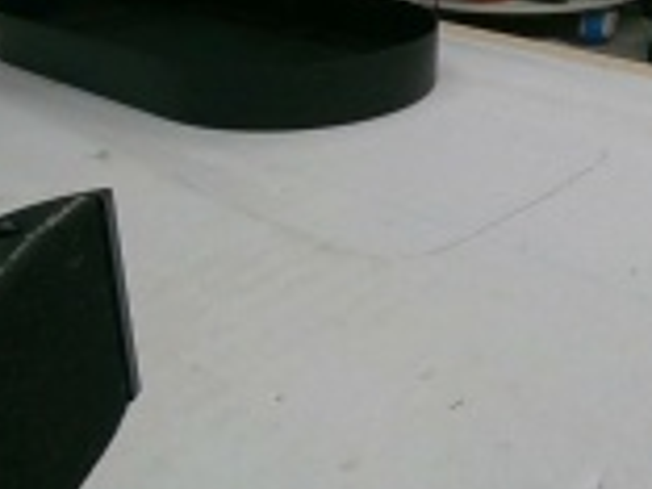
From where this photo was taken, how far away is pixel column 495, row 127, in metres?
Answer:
0.402 m.
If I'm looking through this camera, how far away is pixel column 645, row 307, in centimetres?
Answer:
26.1 cm.
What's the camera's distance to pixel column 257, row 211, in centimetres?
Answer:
33.9 cm.
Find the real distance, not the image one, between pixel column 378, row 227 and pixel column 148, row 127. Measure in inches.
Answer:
5.9 in.
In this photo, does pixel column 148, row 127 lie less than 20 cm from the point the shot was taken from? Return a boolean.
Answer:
False
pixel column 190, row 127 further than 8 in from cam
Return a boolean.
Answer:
True
